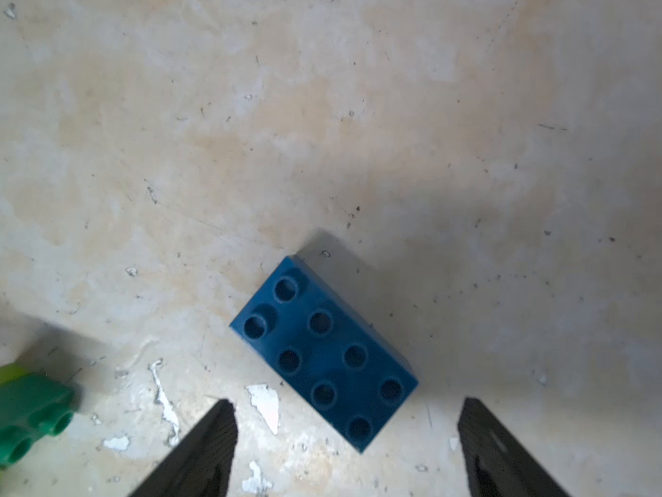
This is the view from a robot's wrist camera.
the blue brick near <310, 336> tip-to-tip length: 6.2 centimetres.
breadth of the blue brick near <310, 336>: 3.3 centimetres.
